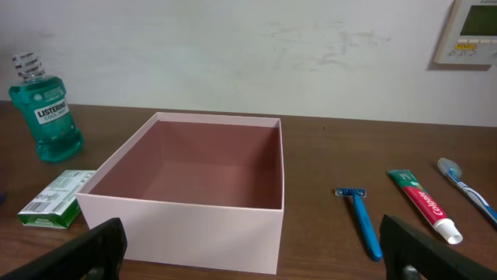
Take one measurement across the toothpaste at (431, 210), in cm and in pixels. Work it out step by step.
Physical size ≈ 13.9 cm
Endpoints: (395, 169), (458, 242)
Size in pixels = √((458 − 395)² + (242 − 169)²) = 96 px
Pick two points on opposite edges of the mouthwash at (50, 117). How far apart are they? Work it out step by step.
Physical size ≈ 17.8 cm
Endpoints: (20, 54), (69, 157)
Size in pixels = √((69 − 20)² + (157 − 54)²) = 114 px
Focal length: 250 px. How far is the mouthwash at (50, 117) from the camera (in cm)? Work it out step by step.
Depth = focal length × physical size / size in pixels = 250 × 17.8 / 114 = 39.0 cm
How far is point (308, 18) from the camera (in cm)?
52.0
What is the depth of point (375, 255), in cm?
27.4
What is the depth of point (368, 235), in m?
0.291
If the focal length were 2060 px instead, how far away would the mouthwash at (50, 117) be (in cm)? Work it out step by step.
Depth = focal length × physical size / size in pixels = 2060 × 17.8 / 114 = 321.6 cm
